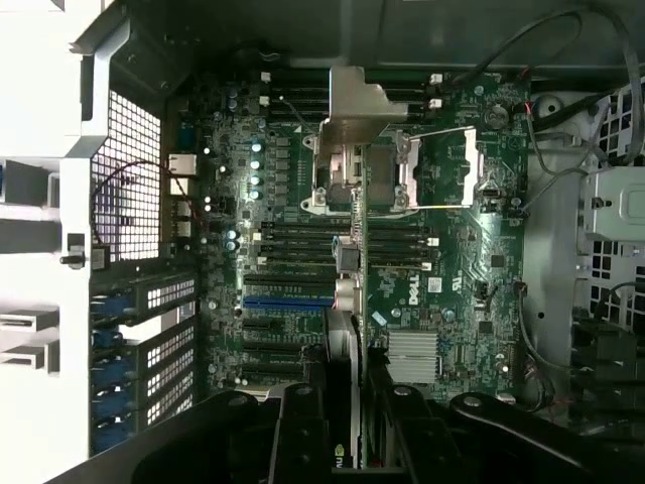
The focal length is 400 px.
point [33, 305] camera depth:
38.5 cm
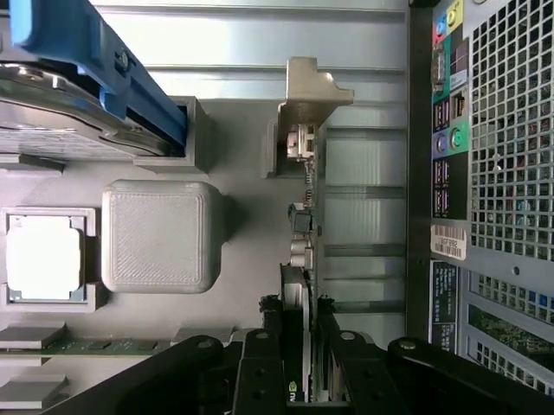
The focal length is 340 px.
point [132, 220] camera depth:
8.2 cm
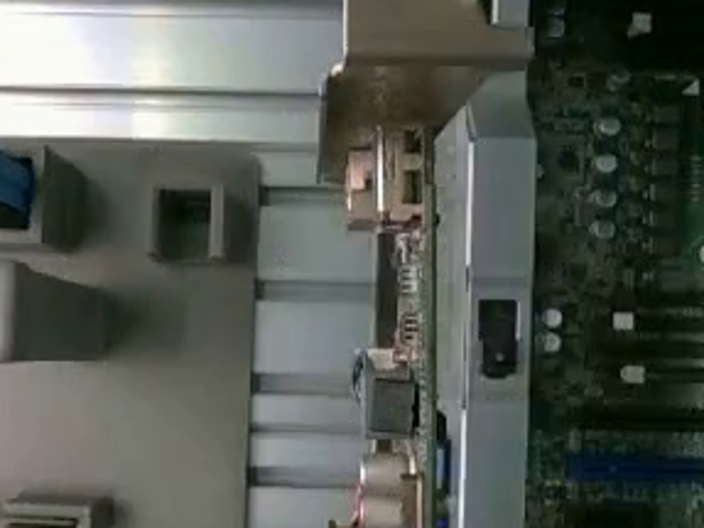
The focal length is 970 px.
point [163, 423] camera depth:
40.0 cm
